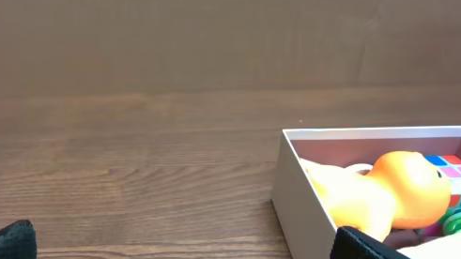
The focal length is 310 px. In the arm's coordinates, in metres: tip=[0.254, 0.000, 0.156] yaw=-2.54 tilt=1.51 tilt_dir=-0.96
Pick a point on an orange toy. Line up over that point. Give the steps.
Orange toy: at (396, 189)
Going straight down, the gripper lands: below the picture
Gap right in the picture ≈ 0.178 m
Gap up in the picture ≈ 0.132 m
Picture right, in the arm's axes = (cos(yaw), sin(yaw)) = (cos(-2.54), sin(-2.54)) = (-0.824, -0.566)
Picture up, in the arm's axes = (-sin(yaw), cos(yaw)) = (0.566, -0.824)
Move = gap right × picture right + gap up × picture up = 0.178 × (-0.824, -0.566) + 0.132 × (0.566, -0.824) = (-0.072, -0.210) m
Goal = tip + move = (0.254, 0.000) + (-0.072, -0.210) = (0.182, -0.210) m
Length of the move = √((-0.072)² + (-0.210)²) = 0.222 m
Lined up before the move (within 0.02 m)? 0.222 ≥ 0.02, so no
